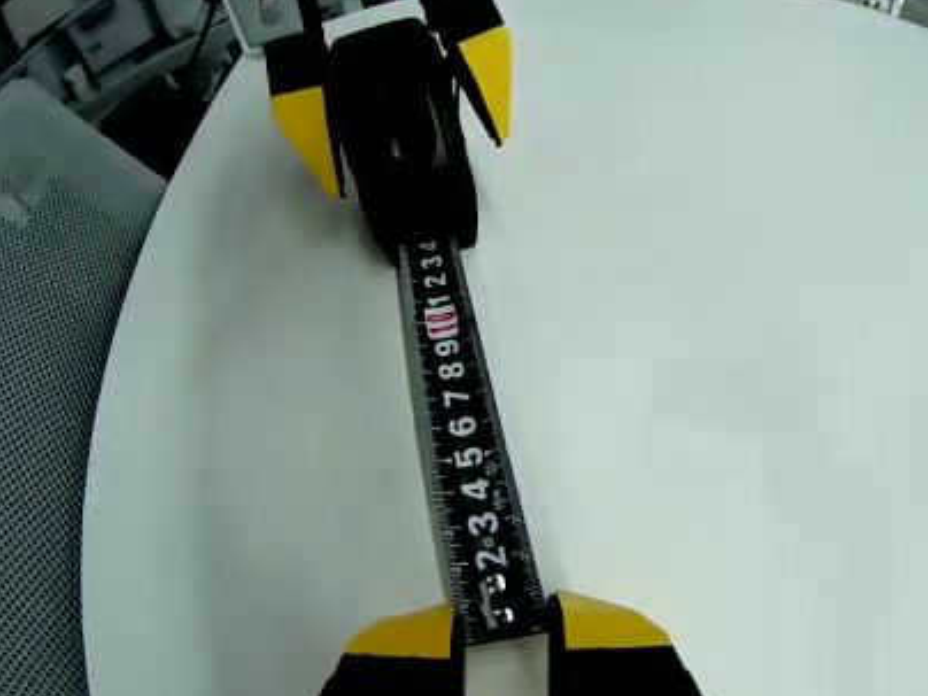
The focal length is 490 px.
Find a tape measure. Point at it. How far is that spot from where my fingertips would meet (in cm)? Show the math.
Where the fingertips would meet: at (528, 597), depth ≈ 12.5 cm
Tape measure: at (483, 540), depth ≈ 12.5 cm
Forward = object depth - fingertip depth = 12.5 - 12.5 = 0.0 cm
Right of the fingertips ≈ -1.2 cm
Down from the fingertips ≈ -1.7 cm
Distance = sqrt(forward^2 + right^2 + down^2) = sqrt(0.0^2 + (-1.2)^2 + (-1.7)^2) = 2.1 cm
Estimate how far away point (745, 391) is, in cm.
15.3
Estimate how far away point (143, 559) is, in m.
0.136
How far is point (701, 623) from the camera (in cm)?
11.8
